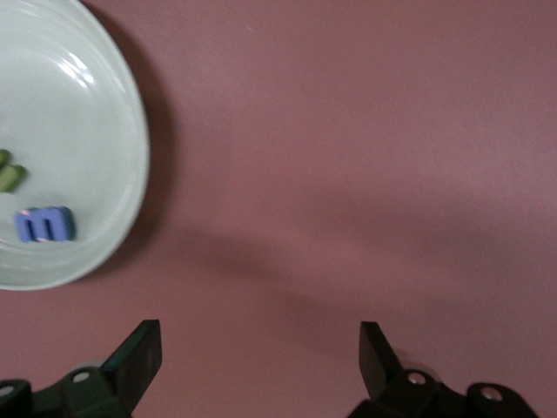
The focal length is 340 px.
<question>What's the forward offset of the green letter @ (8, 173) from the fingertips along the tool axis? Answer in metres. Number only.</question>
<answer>0.066</answer>
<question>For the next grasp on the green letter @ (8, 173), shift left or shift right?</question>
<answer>left</answer>
